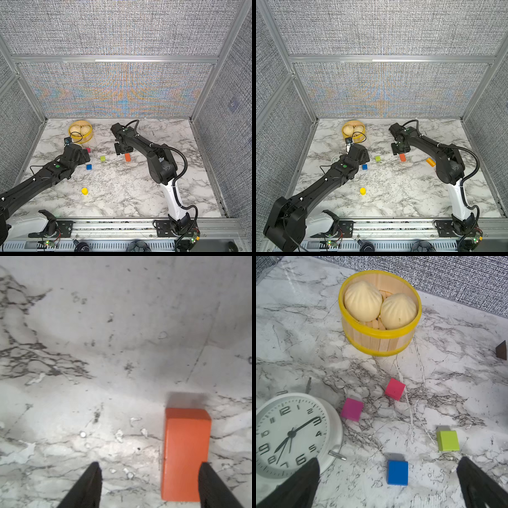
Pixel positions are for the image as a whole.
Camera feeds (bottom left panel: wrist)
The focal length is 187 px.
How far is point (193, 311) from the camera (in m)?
0.12
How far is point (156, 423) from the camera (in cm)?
13.6
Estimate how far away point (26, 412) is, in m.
0.13
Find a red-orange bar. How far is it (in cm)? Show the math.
Position in the image: (185, 452)
Endpoints: (183, 501), (188, 408)
Apparent span = √((188 − 183)² + (501 − 408)²) = 93 px
Real span ≈ 6.1 cm
Distance = focal length × real span ÷ apparent span = 187 × 6.1 ÷ 93 = 12.3 cm
